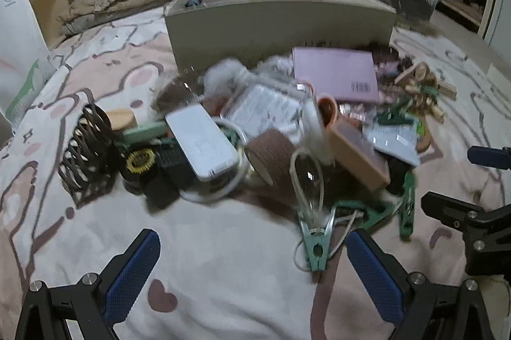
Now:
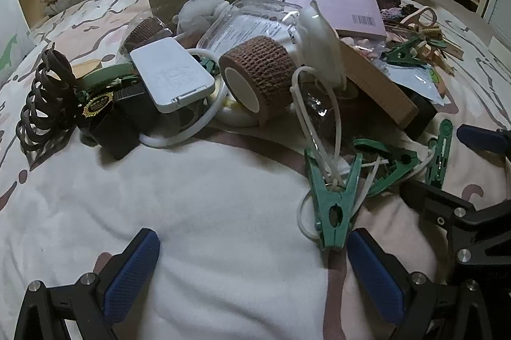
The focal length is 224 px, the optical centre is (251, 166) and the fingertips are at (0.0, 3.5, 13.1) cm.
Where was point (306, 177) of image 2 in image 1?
[299, 228]
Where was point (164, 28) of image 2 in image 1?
[193, 94]
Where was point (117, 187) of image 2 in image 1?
[164, 232]
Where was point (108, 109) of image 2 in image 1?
[154, 171]
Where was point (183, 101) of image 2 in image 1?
[217, 174]
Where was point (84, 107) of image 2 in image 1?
[126, 159]
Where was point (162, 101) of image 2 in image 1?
[200, 172]
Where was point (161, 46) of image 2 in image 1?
[193, 116]
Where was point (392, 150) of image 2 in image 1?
[367, 206]
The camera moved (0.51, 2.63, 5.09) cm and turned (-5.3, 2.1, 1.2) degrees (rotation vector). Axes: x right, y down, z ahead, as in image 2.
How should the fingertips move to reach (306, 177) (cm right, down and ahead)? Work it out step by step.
Match in image 1: (299, 228)
Lens distortion: too large to triangulate
Depth ≈ 11.4 cm
Right of the camera = (x - centre x) × depth / focal length = (306 - 251) × 11.4 / 224 = 2.8 cm
Down from the camera = (y - centre y) × depth / focal length = (177 - 166) × 11.4 / 224 = 0.6 cm
From the fingertips = (right, down, depth) - fingertips = (2.8, 0.6, 11.4) - (0.0, 3.5, 13.1) = (2.8, -2.9, -1.7) cm
Would closing now pinch that exact spot? no
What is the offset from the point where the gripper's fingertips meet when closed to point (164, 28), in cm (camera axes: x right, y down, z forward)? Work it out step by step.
Match in image 1: (193, 94)
Lens distortion: too large to triangulate
Depth ≈ 15.7 cm
Right of the camera ≈ -7.5 cm
Down from the camera ≈ -12.0 cm
From the fingertips = (right, down, depth) - fingertips = (-7.5, -12.0, 15.7) - (0.0, 3.5, 13.1) = (-7.5, -15.5, 2.6) cm
Would closing now pinch that exact spot? no
